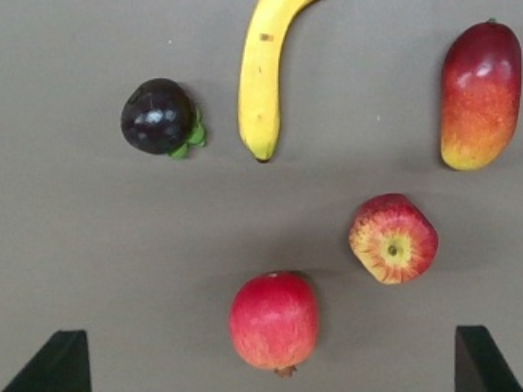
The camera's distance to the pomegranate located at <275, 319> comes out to 19.6 inches.
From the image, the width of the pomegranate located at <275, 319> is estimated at 2.9 inches.
